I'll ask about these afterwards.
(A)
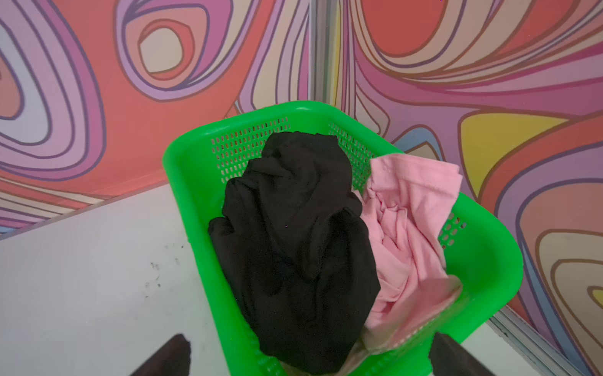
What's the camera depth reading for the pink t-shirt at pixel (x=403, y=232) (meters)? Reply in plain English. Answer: 0.303 m, roughly.
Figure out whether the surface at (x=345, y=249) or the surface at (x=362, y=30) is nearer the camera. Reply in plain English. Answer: Should be the surface at (x=345, y=249).
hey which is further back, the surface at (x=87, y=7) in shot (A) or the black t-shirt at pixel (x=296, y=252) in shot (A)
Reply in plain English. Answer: My answer is the surface at (x=87, y=7) in shot (A).
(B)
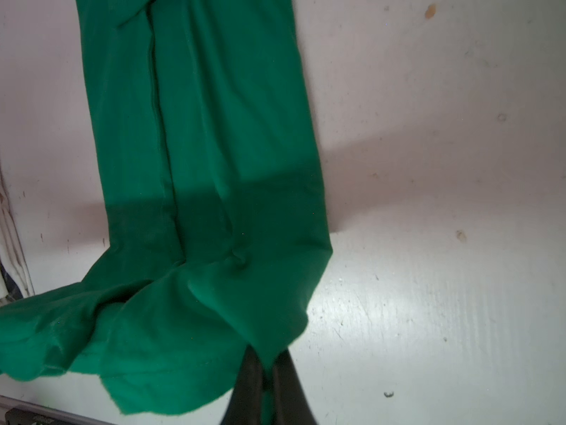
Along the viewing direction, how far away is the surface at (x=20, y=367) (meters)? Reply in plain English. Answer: 0.137 m, roughly.
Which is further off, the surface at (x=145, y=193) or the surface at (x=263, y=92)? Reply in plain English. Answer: I think the surface at (x=145, y=193).
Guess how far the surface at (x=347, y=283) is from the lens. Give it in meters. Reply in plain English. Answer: Its depth is about 0.189 m.
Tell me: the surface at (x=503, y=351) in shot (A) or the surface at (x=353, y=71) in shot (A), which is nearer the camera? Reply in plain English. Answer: Should be the surface at (x=503, y=351) in shot (A).
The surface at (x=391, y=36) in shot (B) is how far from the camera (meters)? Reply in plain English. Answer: Roughly 0.168 m.
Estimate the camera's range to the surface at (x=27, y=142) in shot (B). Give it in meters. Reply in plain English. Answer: Approximately 0.289 m.
